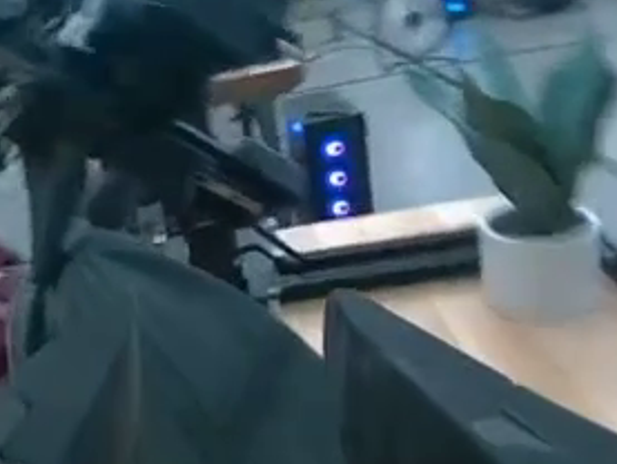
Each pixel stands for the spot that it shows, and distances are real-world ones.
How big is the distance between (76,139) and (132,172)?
0.092 ft

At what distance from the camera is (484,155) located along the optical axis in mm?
673

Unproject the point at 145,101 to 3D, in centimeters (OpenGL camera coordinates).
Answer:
(-6.9, 5.5, -30.1)

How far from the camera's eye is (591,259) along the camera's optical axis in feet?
2.290

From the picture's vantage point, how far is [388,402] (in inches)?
3.49

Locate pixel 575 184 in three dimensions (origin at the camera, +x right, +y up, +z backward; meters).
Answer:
(0.218, 0.041, -0.668)

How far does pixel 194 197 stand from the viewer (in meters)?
0.349

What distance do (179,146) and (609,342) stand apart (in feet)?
1.603

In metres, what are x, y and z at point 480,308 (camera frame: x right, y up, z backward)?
(0.157, -0.073, -0.744)

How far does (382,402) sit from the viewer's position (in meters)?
0.090

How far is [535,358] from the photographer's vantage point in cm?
66.1

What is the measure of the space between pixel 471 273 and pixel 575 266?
138 millimetres

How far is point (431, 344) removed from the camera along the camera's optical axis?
9.2 centimetres

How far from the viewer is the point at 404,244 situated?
0.857 m

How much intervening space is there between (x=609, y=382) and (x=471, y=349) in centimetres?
10.8

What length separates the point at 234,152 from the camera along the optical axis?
341 mm

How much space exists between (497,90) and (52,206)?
1.547ft

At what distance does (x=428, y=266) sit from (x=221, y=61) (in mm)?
545
